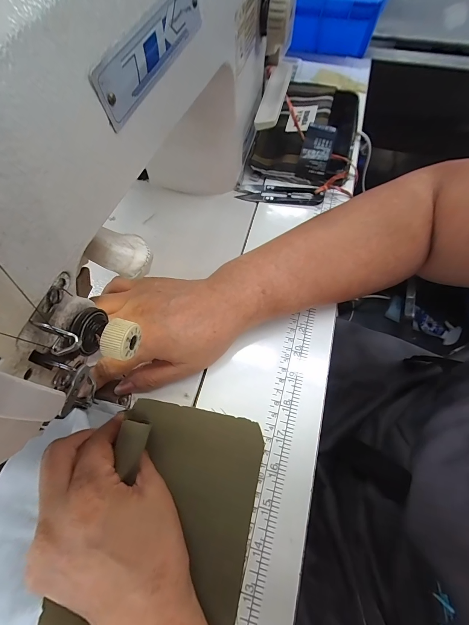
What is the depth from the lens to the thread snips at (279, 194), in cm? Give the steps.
Opposite edges: (235, 196), (323, 199)
Physical span parallel to the image plane ≈ 10.5 cm
Span in pixels = √((323 − 235)² + (199 − 196)²) = 88 px
Focal length ≈ 280 px
Depth = focal length × physical span / span in pixels = 280 × 10.5 / 88 = 33.4 cm
